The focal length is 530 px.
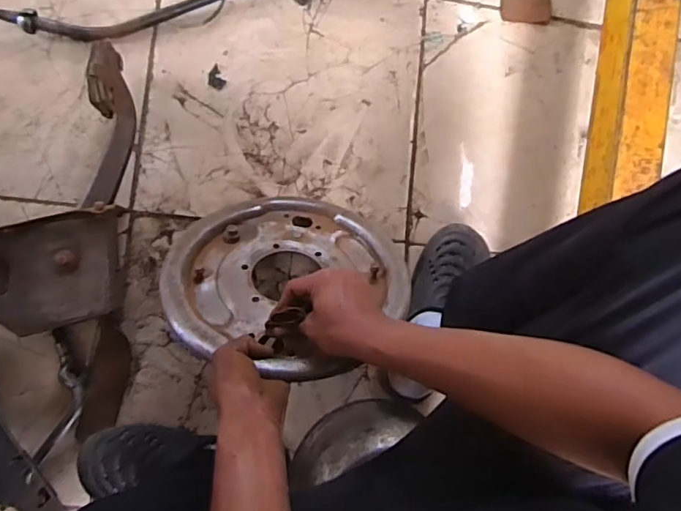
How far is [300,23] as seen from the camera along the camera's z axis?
0.794 m

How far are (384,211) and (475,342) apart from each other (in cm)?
38.4

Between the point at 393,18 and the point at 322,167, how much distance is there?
260 millimetres

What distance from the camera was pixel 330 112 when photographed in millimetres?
788

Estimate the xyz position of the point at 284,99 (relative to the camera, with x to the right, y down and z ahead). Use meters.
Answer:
(-0.083, -0.229, 0.781)

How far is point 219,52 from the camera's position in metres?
0.769

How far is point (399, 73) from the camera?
81.2cm

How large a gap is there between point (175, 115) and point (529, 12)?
578 mm

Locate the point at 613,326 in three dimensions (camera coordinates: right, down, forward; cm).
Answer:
(22.9, 6.0, 44.9)

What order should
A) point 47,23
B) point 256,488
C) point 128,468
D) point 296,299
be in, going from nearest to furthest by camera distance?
point 256,488, point 296,299, point 128,468, point 47,23

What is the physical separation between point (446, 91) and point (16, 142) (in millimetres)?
617

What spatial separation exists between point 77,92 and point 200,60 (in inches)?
6.77

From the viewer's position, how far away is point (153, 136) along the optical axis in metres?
0.741

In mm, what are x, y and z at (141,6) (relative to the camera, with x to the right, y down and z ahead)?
(-284, -356, 757)

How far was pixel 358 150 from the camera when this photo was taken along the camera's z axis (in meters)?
0.791

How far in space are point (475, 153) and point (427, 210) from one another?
122 millimetres

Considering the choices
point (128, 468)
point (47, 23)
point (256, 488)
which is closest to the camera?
point (256, 488)

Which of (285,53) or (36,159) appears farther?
(285,53)

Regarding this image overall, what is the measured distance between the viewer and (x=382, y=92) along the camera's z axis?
0.805m

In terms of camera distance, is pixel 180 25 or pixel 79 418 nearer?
pixel 79 418

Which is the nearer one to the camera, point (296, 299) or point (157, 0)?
point (296, 299)

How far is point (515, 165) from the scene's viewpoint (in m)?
0.831

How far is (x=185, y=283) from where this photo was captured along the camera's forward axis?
2.022ft
